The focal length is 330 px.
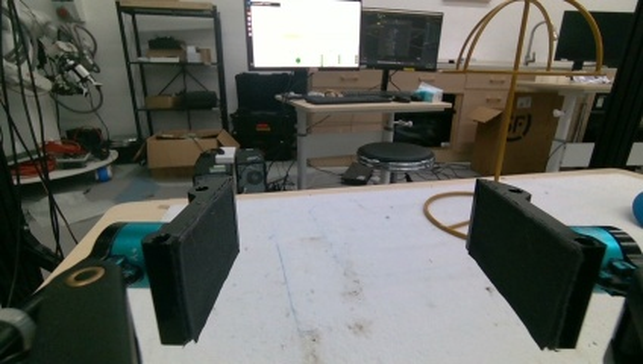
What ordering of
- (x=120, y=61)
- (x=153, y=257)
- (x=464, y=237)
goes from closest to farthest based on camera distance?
(x=153, y=257)
(x=464, y=237)
(x=120, y=61)

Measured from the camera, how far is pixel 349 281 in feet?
0.930

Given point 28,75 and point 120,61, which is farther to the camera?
point 120,61

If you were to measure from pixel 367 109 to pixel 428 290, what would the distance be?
1.330m

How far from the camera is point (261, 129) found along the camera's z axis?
2876 mm

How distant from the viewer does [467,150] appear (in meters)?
2.955

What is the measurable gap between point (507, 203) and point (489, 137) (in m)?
2.814

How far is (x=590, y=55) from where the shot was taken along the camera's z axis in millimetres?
2630

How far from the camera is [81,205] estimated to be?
194.9 centimetres

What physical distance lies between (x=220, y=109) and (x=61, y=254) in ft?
7.356

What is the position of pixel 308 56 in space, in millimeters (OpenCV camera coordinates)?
(-61, -658, 1737)

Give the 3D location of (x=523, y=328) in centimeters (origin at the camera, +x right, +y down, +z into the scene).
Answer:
(14.7, 10.6, 23.4)

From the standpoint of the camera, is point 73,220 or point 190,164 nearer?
point 73,220

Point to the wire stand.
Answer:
(446, 217)

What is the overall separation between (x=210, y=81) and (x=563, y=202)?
3107 mm

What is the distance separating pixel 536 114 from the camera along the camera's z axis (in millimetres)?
2398

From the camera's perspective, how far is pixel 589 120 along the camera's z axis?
2330 millimetres

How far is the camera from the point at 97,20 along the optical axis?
9.019 feet
